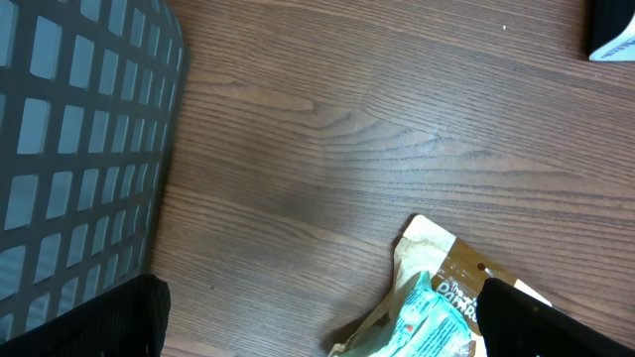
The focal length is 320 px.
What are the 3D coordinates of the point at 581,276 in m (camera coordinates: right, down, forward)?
(0.270, 0.100, 0.328)

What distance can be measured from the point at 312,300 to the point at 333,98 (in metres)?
0.213

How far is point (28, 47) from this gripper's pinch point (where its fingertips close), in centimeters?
16.0

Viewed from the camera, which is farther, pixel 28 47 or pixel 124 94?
pixel 124 94

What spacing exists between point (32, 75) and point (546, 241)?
0.420 meters

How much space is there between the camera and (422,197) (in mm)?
329

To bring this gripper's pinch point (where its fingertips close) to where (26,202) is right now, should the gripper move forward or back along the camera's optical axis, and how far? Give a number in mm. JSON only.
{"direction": "forward", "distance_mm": 60}

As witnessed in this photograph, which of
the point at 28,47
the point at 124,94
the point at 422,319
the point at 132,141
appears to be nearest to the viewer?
the point at 28,47

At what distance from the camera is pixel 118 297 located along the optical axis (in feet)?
0.250

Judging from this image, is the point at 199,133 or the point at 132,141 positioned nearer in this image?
the point at 132,141

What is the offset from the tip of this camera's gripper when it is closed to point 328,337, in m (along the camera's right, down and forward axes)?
(0.011, 0.137, 0.251)

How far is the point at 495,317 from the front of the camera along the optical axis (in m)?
0.087

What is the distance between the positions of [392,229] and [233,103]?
8.19 inches

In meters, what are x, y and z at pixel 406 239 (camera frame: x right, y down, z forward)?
(0.086, 0.060, 0.319)

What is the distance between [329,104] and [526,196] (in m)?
0.220

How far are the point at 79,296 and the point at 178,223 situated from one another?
0.430 feet

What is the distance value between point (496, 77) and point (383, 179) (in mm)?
150

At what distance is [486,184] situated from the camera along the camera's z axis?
325 mm

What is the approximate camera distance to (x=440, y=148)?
0.324 metres

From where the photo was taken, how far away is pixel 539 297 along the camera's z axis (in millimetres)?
317

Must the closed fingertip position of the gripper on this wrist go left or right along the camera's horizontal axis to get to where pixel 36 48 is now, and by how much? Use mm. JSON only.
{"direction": "left", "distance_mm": 125}

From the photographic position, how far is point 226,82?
328mm

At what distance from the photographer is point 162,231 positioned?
344 mm

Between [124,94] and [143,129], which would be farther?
[143,129]

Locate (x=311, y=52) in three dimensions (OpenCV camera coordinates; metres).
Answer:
(-0.009, -0.127, 0.322)

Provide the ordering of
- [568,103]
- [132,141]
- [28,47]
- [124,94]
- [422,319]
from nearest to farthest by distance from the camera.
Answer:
1. [28,47]
2. [124,94]
3. [132,141]
4. [422,319]
5. [568,103]

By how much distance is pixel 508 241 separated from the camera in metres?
0.329
